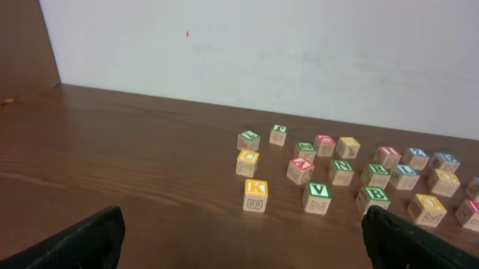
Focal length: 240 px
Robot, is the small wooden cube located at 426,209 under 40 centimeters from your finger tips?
yes
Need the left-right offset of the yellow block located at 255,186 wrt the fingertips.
right: 1.9 centimeters
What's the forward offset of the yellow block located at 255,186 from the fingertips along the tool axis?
19.1 centimeters
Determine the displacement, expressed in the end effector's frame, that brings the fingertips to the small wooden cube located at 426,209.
right: 24.9 centimeters, down: 16.0 centimeters, forward: 17.5 centimeters
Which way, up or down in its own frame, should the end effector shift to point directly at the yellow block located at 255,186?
down
